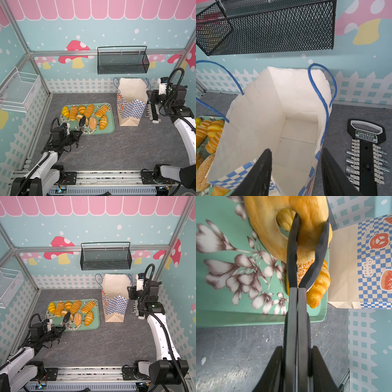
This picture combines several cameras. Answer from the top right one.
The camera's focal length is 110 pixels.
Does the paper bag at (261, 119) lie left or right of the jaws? left
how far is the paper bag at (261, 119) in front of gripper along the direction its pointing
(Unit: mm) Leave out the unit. 213
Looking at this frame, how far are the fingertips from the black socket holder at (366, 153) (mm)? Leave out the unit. 396
